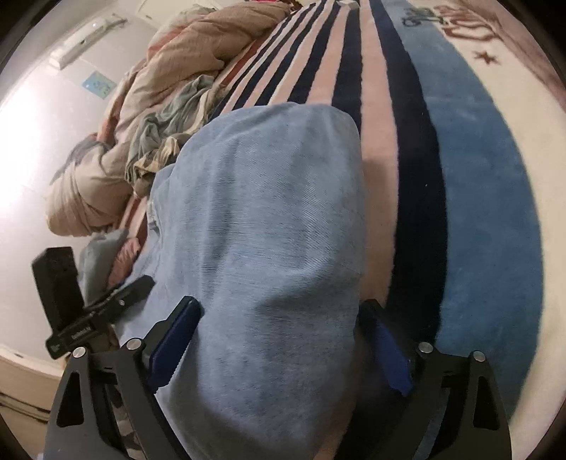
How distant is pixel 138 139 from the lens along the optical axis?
36.8cm

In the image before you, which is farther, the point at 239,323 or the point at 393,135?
the point at 393,135

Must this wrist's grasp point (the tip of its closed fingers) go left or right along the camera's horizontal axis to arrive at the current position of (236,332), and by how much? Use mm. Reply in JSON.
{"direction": "left", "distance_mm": 18}

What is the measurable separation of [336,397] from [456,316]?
0.229ft

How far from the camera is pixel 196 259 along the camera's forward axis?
0.107 metres

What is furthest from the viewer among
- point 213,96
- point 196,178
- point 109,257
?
point 213,96

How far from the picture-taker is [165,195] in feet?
0.602

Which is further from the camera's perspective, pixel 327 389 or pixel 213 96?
pixel 213 96

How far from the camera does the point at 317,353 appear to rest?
77 mm

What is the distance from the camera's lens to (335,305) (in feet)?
0.266

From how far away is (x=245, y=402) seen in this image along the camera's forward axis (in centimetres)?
7.1

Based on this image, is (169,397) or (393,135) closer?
(169,397)

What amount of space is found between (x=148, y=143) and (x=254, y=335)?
42.5 cm

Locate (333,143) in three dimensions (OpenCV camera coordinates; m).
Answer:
(0.027, -0.046, 0.094)

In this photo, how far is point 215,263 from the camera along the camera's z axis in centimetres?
9.9

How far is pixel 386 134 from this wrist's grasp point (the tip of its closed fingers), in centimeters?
14.2

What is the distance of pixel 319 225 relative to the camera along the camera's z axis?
81mm

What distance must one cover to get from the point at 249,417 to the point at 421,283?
0.103 m

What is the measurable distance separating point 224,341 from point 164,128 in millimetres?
438

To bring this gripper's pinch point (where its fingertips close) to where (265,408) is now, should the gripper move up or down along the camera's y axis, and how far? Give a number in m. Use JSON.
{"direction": "down", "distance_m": 0.031}

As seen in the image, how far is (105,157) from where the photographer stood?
0.436m

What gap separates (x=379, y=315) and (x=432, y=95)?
0.182 meters

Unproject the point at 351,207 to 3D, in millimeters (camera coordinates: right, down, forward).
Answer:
(30, -14, 84)

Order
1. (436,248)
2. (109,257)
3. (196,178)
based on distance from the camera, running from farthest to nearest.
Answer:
(109,257), (196,178), (436,248)

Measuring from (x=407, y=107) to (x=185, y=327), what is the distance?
0.708 feet

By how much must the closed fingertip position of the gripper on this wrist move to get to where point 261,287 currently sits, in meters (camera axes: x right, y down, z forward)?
(-0.007, -0.019, -0.047)

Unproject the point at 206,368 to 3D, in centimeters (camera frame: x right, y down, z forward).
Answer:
(-3.2, 5.7, 8.3)
